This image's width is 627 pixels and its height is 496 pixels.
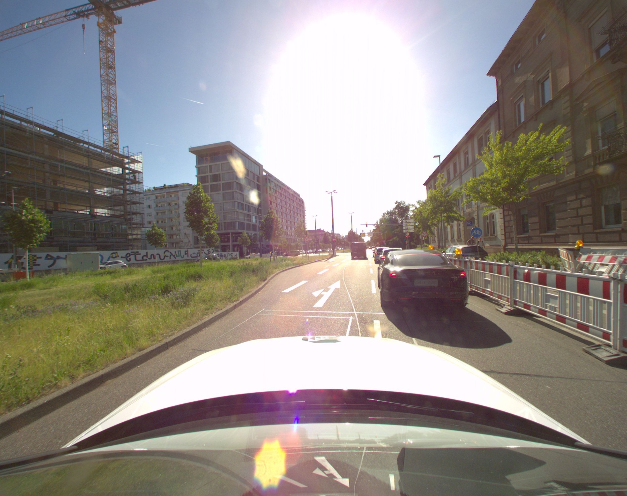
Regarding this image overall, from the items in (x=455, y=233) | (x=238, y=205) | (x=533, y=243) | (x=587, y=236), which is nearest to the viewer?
(x=587, y=236)

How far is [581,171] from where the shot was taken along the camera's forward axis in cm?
1175

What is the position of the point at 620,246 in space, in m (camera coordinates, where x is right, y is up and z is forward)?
(12.87, -0.01, 9.99)

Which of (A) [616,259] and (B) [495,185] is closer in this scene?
(A) [616,259]

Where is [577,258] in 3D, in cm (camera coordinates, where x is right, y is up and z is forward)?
(1004, -47, 907)

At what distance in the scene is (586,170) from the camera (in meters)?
11.5

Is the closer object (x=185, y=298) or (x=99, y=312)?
(x=99, y=312)

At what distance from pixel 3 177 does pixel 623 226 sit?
55.0 meters

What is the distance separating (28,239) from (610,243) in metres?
34.6

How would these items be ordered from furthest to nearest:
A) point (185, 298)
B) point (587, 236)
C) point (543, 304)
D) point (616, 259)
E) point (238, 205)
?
1. point (238, 205)
2. point (587, 236)
3. point (616, 259)
4. point (185, 298)
5. point (543, 304)

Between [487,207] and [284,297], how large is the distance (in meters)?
11.6

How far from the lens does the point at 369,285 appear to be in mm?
9361

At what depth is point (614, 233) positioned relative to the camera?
1029 cm

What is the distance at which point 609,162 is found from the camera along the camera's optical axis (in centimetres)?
932

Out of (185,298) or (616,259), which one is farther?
(616,259)

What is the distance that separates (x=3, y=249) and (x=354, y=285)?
45.3 metres

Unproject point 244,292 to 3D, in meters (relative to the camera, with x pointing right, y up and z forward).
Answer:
(-2.48, -1.52, 7.91)

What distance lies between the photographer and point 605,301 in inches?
126

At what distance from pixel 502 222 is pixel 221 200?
72041 millimetres

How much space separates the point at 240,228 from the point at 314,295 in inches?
2809

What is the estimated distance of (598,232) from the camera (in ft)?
36.1

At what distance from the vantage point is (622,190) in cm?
982

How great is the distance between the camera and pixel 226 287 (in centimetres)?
887
